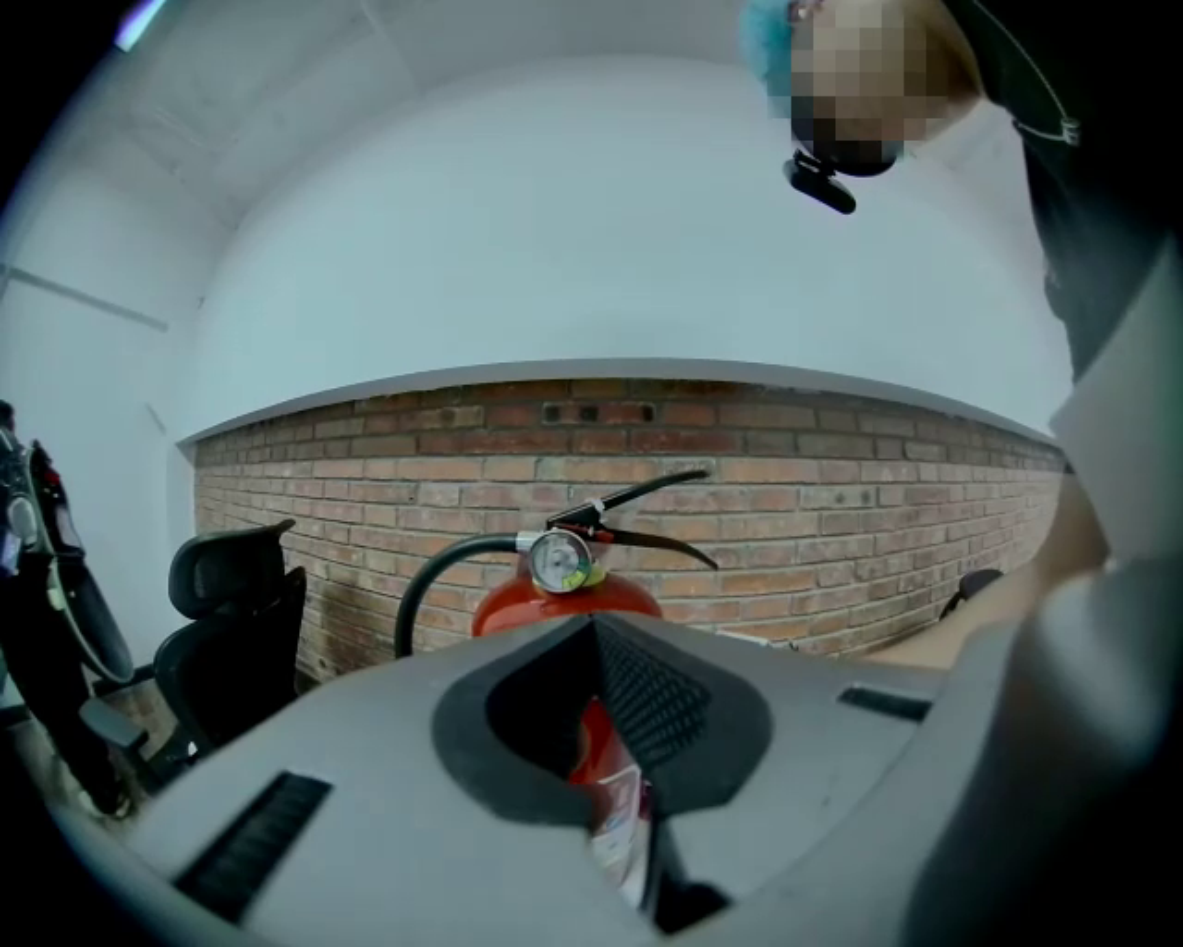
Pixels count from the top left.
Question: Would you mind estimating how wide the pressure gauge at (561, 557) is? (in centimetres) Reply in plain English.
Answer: The estimated width of the pressure gauge at (561, 557) is 3.6 cm.

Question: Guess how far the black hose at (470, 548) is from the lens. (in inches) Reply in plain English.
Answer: Measured from the camera, the black hose at (470, 548) is 7.0 in away.

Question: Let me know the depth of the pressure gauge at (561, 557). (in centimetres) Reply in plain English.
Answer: Along the camera's viewing axis, the pressure gauge at (561, 557) is 15.5 cm out.

